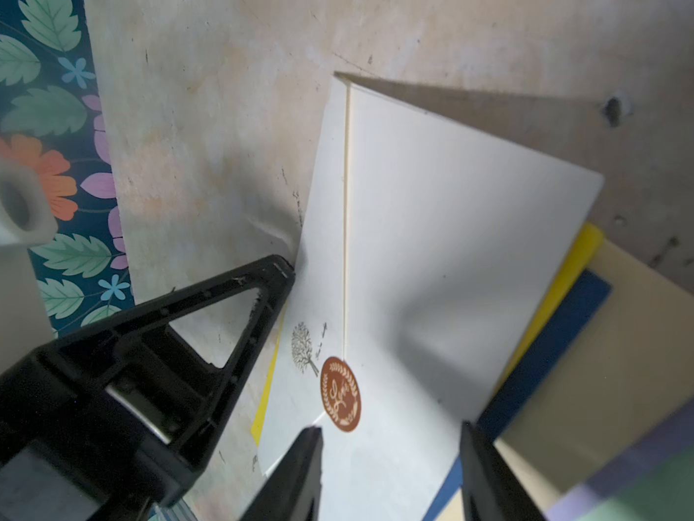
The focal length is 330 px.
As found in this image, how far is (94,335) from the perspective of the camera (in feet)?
0.400

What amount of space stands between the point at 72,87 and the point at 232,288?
0.442 meters

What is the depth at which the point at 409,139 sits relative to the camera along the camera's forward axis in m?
0.109

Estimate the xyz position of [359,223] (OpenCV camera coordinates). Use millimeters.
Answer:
(6, -14, 131)

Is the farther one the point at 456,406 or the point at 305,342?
the point at 305,342

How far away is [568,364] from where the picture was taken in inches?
3.38

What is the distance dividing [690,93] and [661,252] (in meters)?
0.032

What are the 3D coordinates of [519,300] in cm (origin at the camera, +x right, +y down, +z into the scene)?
(5.0, 1.1, 9.0)

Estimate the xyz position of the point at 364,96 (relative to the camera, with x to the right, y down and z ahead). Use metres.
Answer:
(0.007, -0.056, 0.120)

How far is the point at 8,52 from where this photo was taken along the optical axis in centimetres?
38.7

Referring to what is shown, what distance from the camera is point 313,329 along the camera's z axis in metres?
0.166

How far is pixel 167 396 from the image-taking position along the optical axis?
0.434ft

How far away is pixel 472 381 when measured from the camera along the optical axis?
10.4 centimetres

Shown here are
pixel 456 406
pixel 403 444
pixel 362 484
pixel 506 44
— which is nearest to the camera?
pixel 506 44

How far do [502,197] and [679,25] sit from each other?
0.048 meters

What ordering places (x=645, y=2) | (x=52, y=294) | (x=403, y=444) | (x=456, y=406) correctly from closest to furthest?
1. (x=645, y=2)
2. (x=456, y=406)
3. (x=403, y=444)
4. (x=52, y=294)

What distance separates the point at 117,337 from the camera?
0.125m

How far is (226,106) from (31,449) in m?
0.164

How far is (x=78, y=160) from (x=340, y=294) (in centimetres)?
45.0

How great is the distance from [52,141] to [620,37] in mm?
537

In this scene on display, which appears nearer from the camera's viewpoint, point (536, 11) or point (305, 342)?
point (536, 11)

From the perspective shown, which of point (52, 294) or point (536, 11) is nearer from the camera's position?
point (536, 11)

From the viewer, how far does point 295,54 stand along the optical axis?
0.148 meters
